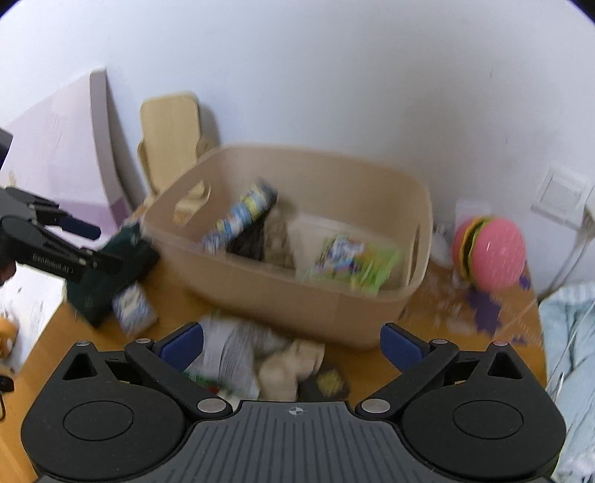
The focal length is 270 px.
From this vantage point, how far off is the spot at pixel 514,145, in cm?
28.2
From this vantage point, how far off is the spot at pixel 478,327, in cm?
29.1
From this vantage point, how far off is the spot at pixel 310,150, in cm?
32.4
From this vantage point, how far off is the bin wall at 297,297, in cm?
21.9
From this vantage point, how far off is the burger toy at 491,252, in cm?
24.9
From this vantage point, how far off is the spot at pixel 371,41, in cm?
25.0
